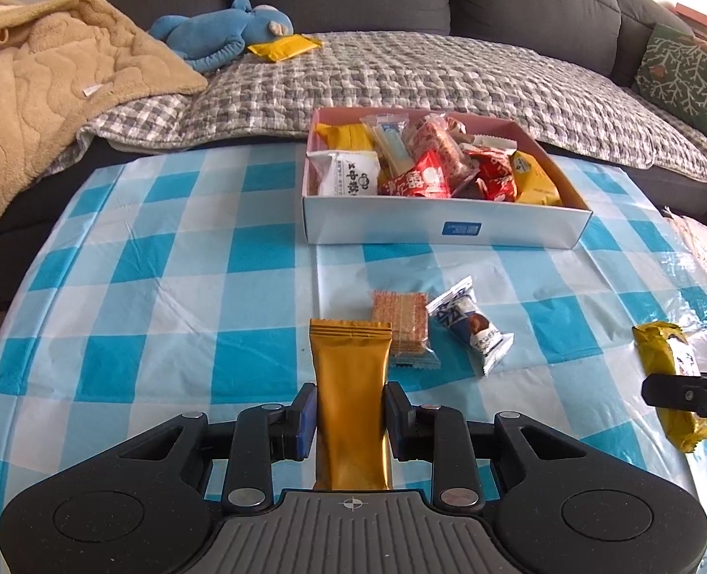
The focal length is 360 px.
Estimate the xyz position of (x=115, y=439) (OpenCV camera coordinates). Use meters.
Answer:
(-0.149, 0.093, 0.177)

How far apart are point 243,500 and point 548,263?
0.302 metres

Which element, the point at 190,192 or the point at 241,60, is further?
the point at 241,60

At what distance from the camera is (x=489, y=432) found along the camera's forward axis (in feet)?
0.298

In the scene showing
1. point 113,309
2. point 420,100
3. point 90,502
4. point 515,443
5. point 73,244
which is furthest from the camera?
point 420,100

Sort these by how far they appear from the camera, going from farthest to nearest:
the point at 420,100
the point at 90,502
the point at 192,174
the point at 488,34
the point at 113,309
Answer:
the point at 488,34, the point at 420,100, the point at 192,174, the point at 113,309, the point at 90,502

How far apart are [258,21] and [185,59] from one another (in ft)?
0.522

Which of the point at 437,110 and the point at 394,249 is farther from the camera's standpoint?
the point at 437,110

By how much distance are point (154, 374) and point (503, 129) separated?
1.473ft

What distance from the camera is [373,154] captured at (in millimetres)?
310

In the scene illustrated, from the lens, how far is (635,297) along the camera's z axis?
260 mm

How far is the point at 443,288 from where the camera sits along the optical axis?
10.24 inches

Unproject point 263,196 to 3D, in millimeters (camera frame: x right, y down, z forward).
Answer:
(-88, -89, 342)

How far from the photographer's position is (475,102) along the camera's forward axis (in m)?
0.421

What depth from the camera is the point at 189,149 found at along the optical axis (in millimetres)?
410

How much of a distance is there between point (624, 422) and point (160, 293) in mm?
354

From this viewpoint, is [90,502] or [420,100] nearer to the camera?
[90,502]

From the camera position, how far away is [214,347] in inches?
8.99

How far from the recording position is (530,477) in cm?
6.0

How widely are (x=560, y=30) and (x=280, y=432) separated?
1.156 meters

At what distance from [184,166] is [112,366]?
0.870 feet

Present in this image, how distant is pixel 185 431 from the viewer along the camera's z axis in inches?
3.21

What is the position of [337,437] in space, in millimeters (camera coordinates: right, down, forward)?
(-6, 56, 128)
